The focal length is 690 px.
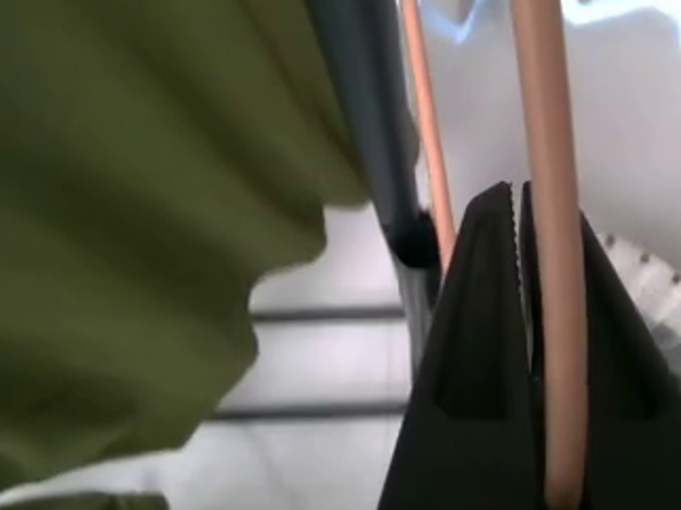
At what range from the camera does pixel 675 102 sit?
1.093 metres

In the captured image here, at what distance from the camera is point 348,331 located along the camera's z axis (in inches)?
41.77

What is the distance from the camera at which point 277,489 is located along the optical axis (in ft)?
3.387

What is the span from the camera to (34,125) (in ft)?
0.966

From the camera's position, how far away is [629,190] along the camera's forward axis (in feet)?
3.489

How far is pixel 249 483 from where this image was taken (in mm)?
1040

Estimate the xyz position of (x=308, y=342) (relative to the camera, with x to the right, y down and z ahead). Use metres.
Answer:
(-0.041, 0.130, 1.067)

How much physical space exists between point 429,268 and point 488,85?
2.958ft

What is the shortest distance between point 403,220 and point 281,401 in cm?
79.8

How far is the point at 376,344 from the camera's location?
1.051 m

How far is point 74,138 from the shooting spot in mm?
315

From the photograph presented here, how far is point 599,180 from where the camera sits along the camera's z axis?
3.525 ft

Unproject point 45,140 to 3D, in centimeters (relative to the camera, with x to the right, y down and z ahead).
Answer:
(-11.9, -4.8, 30.3)

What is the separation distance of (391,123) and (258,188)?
259 mm

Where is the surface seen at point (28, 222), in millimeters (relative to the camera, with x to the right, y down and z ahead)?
(-127, -14, 310)
